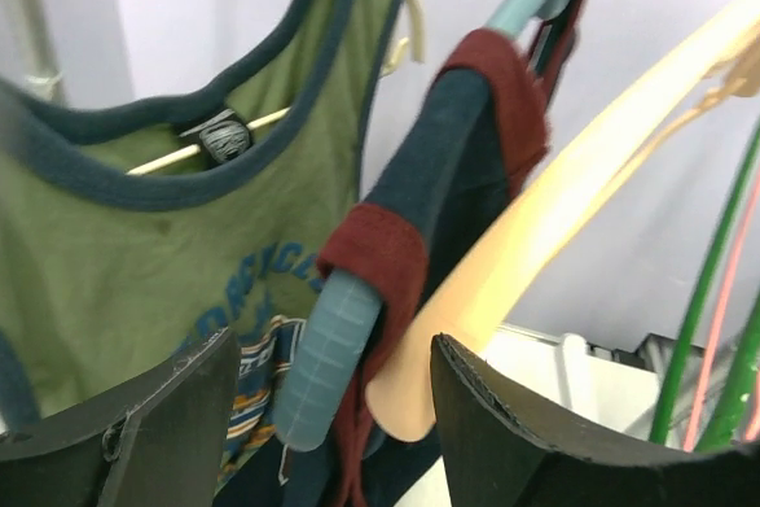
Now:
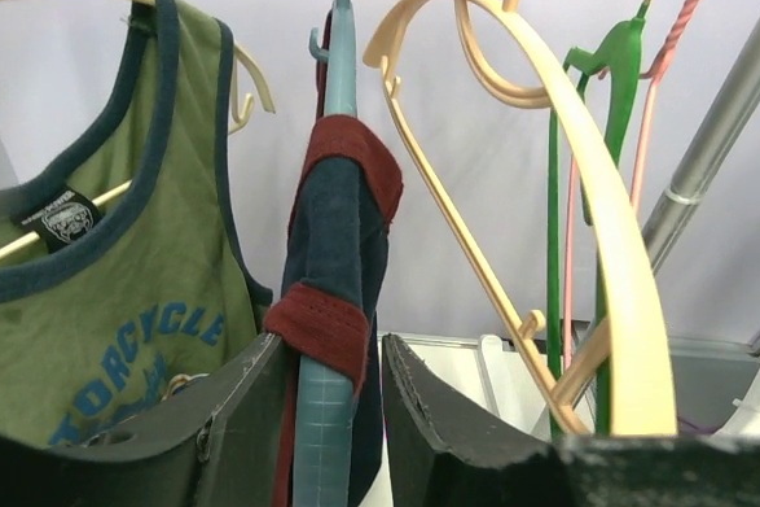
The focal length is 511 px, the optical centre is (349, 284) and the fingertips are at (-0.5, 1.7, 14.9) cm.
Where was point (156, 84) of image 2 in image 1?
[329, 10]
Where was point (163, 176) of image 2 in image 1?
[317, 110]
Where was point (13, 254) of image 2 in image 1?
[175, 164]
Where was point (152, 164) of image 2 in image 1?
[310, 94]
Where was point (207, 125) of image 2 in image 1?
[365, 63]
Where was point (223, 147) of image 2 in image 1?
[372, 90]
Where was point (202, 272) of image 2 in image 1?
[325, 217]
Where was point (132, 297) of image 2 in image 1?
[261, 230]
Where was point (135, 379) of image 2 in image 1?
[248, 311]
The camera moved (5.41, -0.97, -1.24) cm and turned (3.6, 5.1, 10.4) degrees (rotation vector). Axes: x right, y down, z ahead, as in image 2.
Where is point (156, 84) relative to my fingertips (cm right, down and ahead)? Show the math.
In image 1: (329, 10)
Lens distortion: small
With the camera's turn undone = (329, 10) rotated by (-3.6, -5.1, -10.4) degrees = (239, 59)
Disparity in x = 239 − 156 = 83 px
Pixels from centre = 239 − 349 = -110 px
Depth = (focal length × move right − pixels from centre × move ahead) ÷ disparity = (511 × 5.41 − (-110) × (-1.24)) ÷ 83 = (2764.51 − 136.4) ÷ 83 = 2628.11 ÷ 83 = 31.7 cm
Right of the camera ≈ -12.1 cm
Down from the camera ≈ -12.5 cm
Offset = (right, down, depth) − fingertips = (-12.1, -12.5, 31.7) − (-0.5, 1.7, 14.9) = (-11.6, -14.2, 16.8) cm
Would the fingertips close on that exact spot? no
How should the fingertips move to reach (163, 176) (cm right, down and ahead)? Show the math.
In image 1: (317, 110)
Lens distortion: small
With the camera's turn undone = (317, 110) rotated by (-3.6, -5.1, -10.4) degrees = (244, 156)
Disparity in x = 244 − 163 = 81 px
Pixels from centre = 244 − 349 = -105 px
Depth = (focal length × move right − pixels from centre × move ahead) ÷ disparity = (511 × 5.41 − (-105) × (-1.24)) ÷ 81 = (2764.51 − 130.2) ÷ 81 = 2634.31 ÷ 81 = 32.5 cm
Right of the camera = (x − centre x) × depth ÷ focal length = (163 − 349) × 32.5 ÷ 511 = -11.8 cm
Down from the camera = (y − centre y) × depth ÷ focal length = (176 − 284) × 32.5 ÷ 511 = -6.9 cm
Offset = (right, down, depth) − fingertips = (-11.8, -6.9, 32.5) − (-0.5, 1.7, 14.9) = (-11.3, -8.6, 17.6) cm
Would the fingertips close on that exact spot? no
